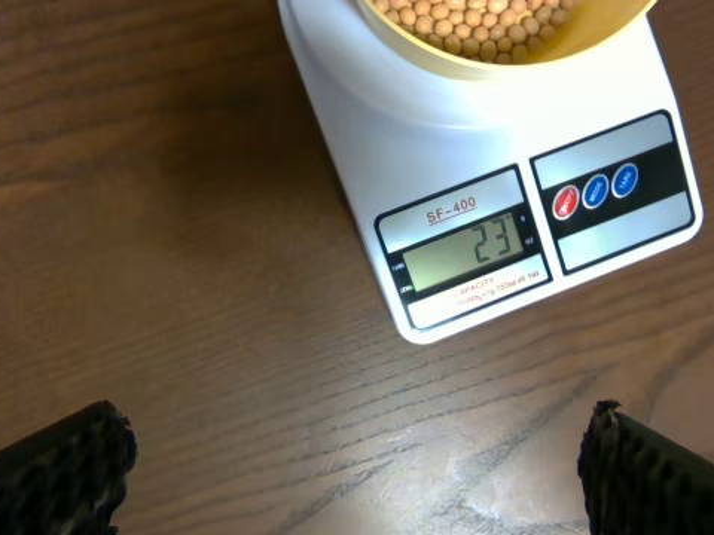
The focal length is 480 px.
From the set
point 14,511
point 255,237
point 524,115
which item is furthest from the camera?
point 255,237

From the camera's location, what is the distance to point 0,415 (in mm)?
223

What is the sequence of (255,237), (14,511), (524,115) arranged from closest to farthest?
1. (14,511)
2. (524,115)
3. (255,237)

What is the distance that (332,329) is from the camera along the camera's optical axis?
22.9 cm

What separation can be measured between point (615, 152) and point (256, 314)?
0.178 m

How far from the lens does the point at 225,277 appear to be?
0.226 meters

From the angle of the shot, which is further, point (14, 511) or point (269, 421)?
point (269, 421)

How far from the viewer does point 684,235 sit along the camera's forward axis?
21.9 cm

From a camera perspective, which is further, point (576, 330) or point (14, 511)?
point (576, 330)

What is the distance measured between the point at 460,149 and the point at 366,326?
0.091 m

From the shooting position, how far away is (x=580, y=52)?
14.7 centimetres

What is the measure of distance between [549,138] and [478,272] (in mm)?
66

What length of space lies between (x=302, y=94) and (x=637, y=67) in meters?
0.150

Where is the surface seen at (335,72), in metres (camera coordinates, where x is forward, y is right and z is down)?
(0.191, -0.008, -0.078)

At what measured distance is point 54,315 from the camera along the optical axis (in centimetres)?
22.3

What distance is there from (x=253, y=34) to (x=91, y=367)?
173 millimetres

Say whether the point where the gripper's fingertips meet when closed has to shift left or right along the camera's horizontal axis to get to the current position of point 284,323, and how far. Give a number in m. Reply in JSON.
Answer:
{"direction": "left", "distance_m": 0.034}

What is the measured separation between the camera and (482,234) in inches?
8.31

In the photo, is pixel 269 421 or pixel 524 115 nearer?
pixel 524 115

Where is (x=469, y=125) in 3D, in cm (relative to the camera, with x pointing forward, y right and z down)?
(20.2, 4.7, -6.0)

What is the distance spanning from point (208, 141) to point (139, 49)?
5.3cm

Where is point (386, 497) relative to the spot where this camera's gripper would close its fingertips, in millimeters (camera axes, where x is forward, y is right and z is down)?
(137, 14, 77)

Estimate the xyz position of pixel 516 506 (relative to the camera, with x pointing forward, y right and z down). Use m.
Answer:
(0.235, 0.079, 0.118)

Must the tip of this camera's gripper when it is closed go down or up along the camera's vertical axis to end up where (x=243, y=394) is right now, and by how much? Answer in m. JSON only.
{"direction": "down", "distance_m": 0.026}

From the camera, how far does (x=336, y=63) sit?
190mm

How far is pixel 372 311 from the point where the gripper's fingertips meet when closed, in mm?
136

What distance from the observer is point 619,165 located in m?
0.212
